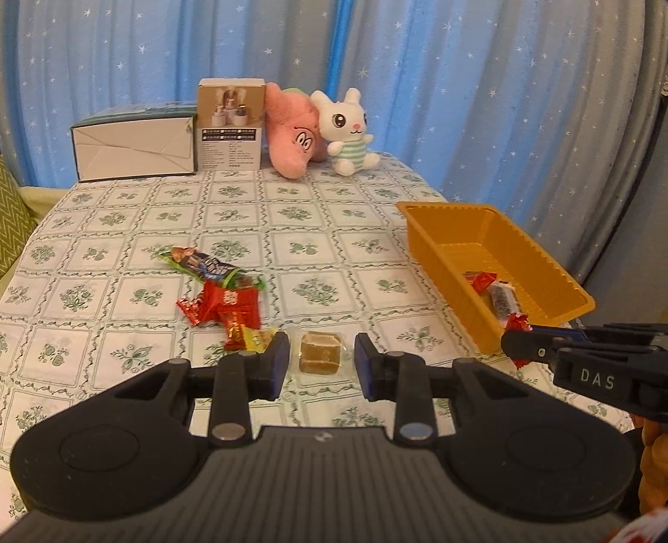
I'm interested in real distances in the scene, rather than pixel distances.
Point (483,410) and point (454,137) sit about 993 millimeters from each other.
Comparing how far point (532,42) and point (110,183) are from the camera, the nearer is point (110,183).
The straight-line distance between point (320,105) and point (161,52) is 550 millimeters.
From the viewpoint of this photo, point (335,19) is 619 millimeters away.
The estimated distance from point (532,42) to point (110,183) is 1169 millimeters.
As for point (454,137) and point (320,105), the farther away is point (454,137).
Point (483,410) appears at a camera distance of 65 millimeters.
